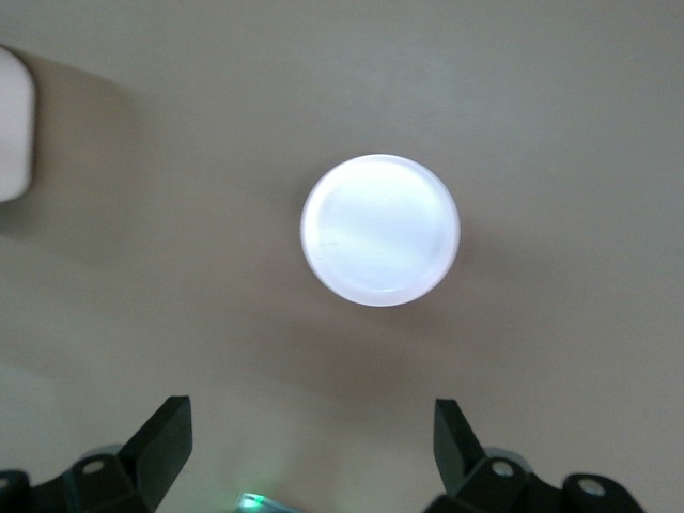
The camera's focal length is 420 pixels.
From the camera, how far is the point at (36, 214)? 0.581m
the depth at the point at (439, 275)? 0.496m
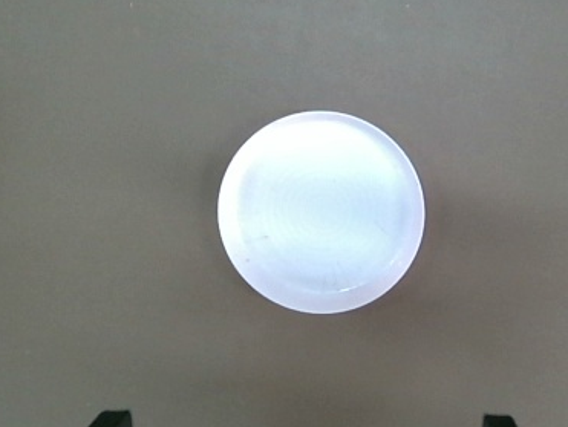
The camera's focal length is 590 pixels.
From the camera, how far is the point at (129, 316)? 0.592m
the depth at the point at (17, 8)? 0.549m
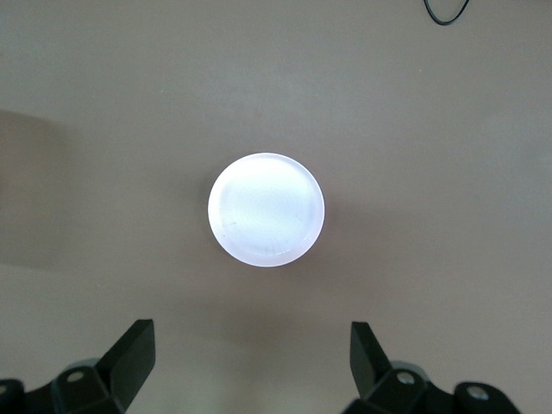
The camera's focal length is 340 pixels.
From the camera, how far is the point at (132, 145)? 0.533m
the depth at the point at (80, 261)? 0.572m
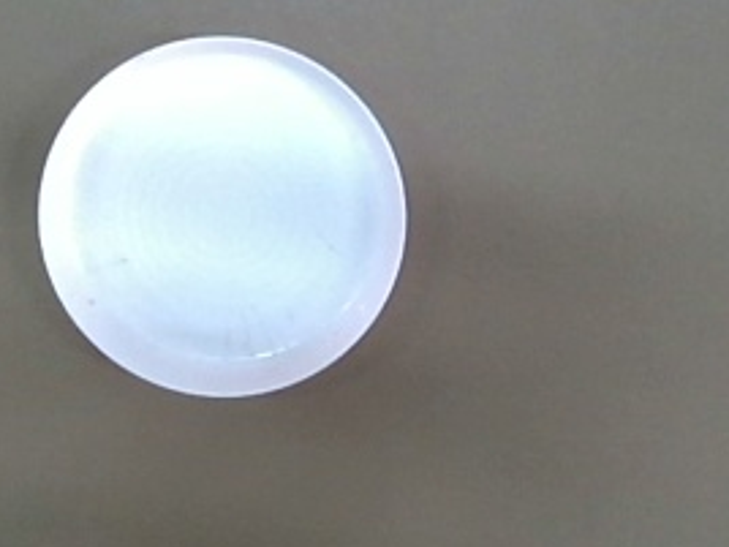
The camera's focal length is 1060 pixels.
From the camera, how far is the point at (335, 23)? 0.521m
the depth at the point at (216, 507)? 0.581m
